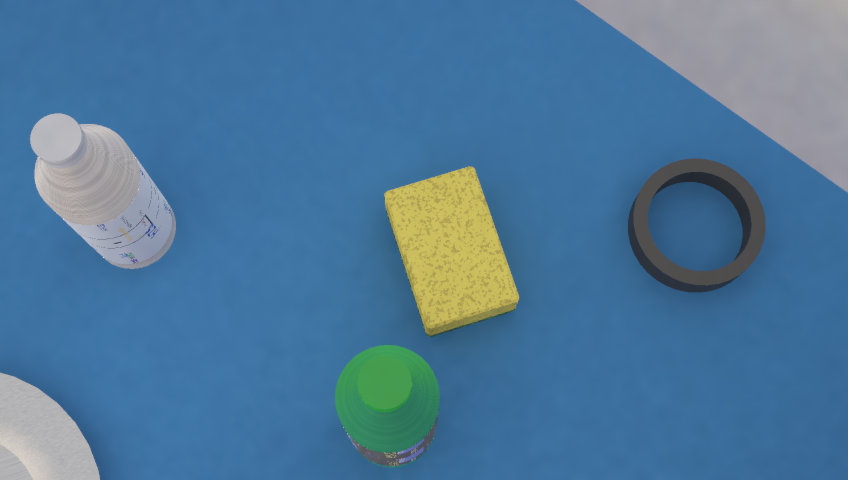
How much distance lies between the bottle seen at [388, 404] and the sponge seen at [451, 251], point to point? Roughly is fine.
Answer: Best guess: 21 centimeters.
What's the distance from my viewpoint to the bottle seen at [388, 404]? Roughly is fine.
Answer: 64 centimeters or so.
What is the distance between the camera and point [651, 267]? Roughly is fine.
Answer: The camera is 85 centimeters from point [651, 267].
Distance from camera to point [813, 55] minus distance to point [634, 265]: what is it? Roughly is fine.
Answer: 17 centimeters farther.
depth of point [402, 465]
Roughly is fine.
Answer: That's 82 centimeters.
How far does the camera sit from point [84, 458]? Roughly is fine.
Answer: Roughly 81 centimeters.
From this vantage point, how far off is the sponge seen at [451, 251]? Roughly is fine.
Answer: Roughly 83 centimeters from the viewpoint.
